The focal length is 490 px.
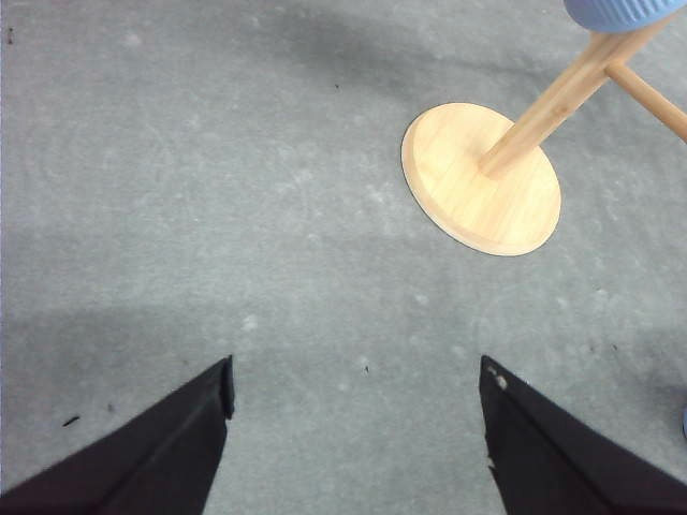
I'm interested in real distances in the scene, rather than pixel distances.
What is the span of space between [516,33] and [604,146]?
0.163 m

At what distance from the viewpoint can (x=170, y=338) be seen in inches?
11.14

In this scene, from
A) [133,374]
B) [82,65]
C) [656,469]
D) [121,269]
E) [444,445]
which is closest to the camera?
[656,469]

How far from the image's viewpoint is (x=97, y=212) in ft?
0.987

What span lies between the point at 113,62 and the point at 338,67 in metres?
0.180

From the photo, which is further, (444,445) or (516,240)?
(516,240)

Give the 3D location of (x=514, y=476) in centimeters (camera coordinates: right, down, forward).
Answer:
(3.4, 4.7, 10.5)

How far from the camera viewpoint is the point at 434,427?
31.4cm

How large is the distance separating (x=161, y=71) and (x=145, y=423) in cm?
33.7

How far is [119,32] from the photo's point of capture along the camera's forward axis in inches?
14.43

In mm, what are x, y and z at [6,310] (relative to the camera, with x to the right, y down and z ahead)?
(-187, 29, 261)

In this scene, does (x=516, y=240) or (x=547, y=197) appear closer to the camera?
(x=516, y=240)

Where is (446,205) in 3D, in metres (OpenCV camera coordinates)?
(0.070, -0.041, 0.387)

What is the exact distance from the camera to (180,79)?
36.7 centimetres

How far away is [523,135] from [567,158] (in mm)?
139

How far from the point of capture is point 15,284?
0.879ft

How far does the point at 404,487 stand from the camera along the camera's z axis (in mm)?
291

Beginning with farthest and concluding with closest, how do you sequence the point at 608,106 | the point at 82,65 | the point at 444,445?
the point at 608,106 > the point at 82,65 > the point at 444,445

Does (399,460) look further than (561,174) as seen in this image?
No

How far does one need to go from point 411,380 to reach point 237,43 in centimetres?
30.1

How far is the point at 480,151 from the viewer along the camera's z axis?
16.84 inches

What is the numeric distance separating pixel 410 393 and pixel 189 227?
0.590ft

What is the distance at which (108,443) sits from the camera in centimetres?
8.5
